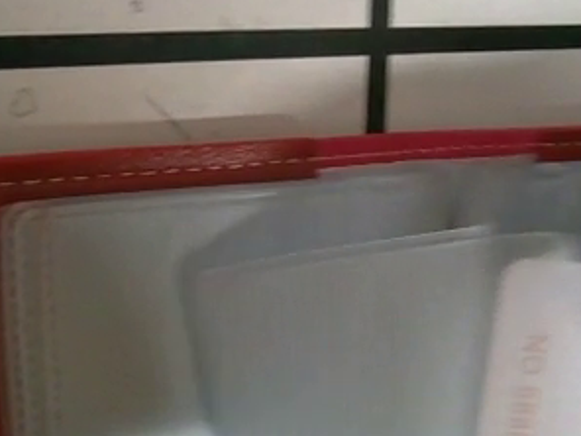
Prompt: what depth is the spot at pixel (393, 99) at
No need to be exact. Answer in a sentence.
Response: In camera coordinates, the spot at pixel (393, 99) has a depth of 12 cm.

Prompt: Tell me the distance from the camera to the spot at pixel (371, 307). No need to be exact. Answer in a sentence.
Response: From the viewpoint of this photo, the spot at pixel (371, 307) is 12 cm away.

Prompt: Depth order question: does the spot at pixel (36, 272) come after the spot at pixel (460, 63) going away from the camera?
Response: No.

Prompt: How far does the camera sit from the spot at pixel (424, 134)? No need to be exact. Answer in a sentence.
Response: The spot at pixel (424, 134) lies at roughly 12 cm from the camera.

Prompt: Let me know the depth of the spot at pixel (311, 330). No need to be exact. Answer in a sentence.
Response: From the look of it, the spot at pixel (311, 330) is 11 cm from the camera.

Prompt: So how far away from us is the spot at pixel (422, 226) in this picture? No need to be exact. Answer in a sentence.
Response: From the lens, the spot at pixel (422, 226) is about 12 cm away.

